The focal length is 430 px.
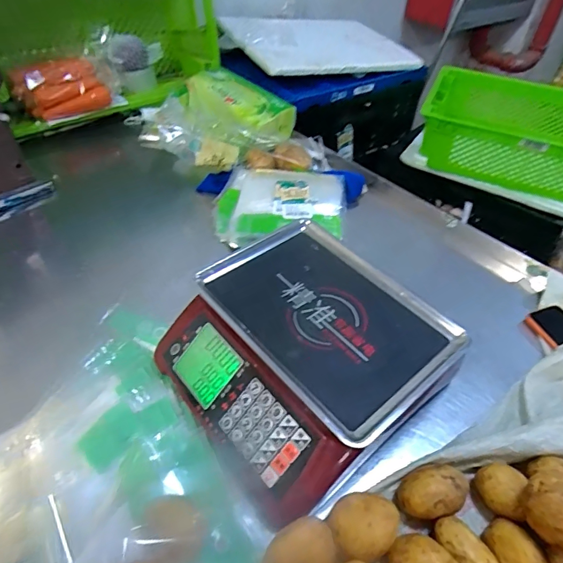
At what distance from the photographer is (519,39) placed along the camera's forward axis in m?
1.584

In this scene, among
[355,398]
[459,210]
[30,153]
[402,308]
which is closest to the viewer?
[355,398]

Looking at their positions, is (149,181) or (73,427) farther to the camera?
(149,181)

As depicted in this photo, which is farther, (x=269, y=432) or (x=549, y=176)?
(x=549, y=176)

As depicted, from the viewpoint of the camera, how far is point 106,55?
0.915 metres

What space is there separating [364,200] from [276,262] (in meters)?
0.388

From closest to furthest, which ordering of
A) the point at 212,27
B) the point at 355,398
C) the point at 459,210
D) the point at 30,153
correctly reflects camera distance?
the point at 355,398
the point at 30,153
the point at 212,27
the point at 459,210

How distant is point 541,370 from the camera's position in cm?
63.9

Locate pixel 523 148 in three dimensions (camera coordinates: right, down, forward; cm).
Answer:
(58.3, -31.9, 102.8)

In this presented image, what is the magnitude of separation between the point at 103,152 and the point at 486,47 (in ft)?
4.858

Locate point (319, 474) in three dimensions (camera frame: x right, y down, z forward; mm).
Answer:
(47, 235, 522)

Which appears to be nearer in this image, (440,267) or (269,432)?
(269,432)

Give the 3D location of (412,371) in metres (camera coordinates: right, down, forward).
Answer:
(0.163, 0.112, 0.533)

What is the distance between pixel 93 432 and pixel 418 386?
41.1 cm

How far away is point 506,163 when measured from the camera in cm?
107.2

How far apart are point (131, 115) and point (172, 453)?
81.8 cm

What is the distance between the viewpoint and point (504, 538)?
1.574 ft

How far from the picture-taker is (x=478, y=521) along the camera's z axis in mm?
529

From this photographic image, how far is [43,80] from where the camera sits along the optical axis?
0.836m

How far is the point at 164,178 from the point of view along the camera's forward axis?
111.6 centimetres

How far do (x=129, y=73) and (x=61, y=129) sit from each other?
202 millimetres

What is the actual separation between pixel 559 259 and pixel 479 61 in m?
0.916

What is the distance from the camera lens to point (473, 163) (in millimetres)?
1109
